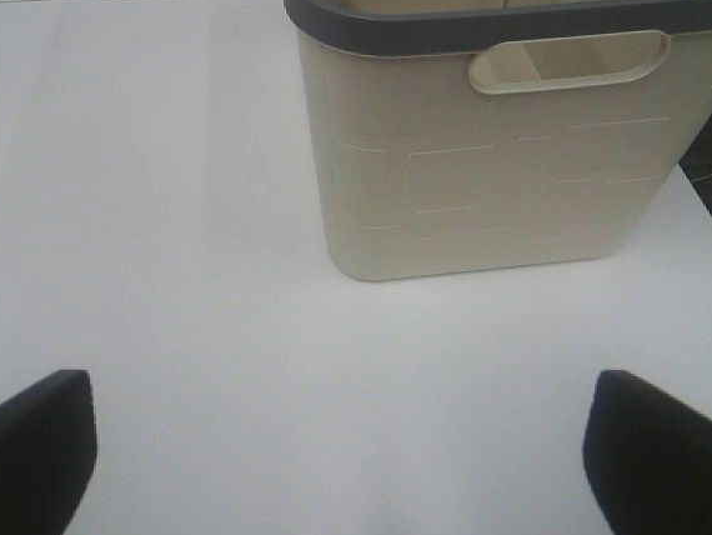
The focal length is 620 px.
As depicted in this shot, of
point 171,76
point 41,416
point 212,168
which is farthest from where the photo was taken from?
point 171,76

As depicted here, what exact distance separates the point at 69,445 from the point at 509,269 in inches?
14.51

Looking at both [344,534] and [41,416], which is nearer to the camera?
[41,416]

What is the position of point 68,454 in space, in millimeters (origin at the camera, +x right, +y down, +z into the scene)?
(-50, 32, 108)

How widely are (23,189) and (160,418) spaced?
0.770 feet

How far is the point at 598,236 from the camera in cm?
42.6

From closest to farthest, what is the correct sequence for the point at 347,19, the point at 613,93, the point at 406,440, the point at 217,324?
the point at 347,19 < the point at 613,93 < the point at 406,440 < the point at 217,324

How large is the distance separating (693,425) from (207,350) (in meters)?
0.336

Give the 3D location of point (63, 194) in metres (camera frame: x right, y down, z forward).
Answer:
(-0.226, -0.056, 0.479)

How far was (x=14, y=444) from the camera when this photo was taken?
9.2 cm

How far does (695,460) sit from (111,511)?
32.3 centimetres

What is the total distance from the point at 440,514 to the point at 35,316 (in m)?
0.284

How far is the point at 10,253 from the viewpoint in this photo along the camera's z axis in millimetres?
444

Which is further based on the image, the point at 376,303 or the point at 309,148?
the point at 309,148

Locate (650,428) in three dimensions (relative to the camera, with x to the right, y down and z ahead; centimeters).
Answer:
(4.7, 2.5, 10.2)

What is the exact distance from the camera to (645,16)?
0.273 meters

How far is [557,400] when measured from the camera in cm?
38.2

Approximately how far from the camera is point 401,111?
292 mm

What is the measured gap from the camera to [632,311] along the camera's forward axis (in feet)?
1.386

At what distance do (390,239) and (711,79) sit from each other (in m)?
0.186

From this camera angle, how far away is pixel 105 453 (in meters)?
0.358

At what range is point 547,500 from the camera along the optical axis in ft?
1.138

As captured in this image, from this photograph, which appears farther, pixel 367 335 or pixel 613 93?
pixel 367 335
